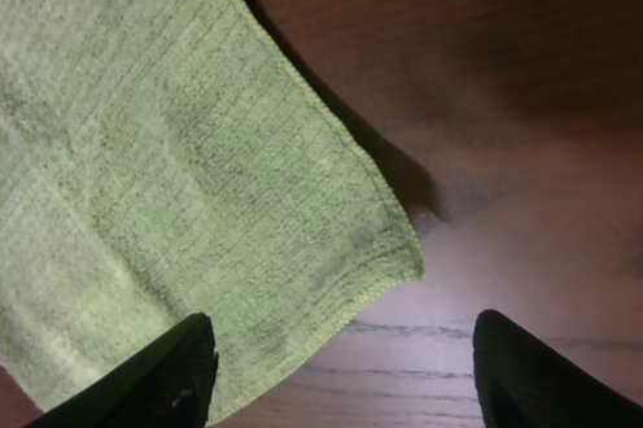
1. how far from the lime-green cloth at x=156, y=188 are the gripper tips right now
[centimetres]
Estimated at 15.7 centimeters.
